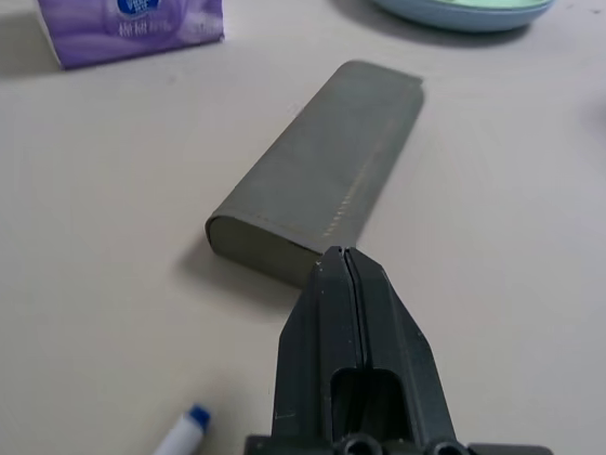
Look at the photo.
farther from lens, the spot at pixel <169, 412> or the spot at pixel <519, 95>: The spot at pixel <519, 95>
the spot at pixel <56, 211> depth estimate: 8.2 inches
depth reading for the spot at pixel <271, 152>: 8.3 inches
the spot at pixel <15, 445> distance from viewpoint: 5.5 inches
the spot at pixel <55, 8> z-depth: 10.2 inches
the spot at pixel <186, 10> depth from viewpoint: 12.0 inches
distance the spot at pixel <56, 211> to the spot at pixel <519, 95>: 12.6 inches
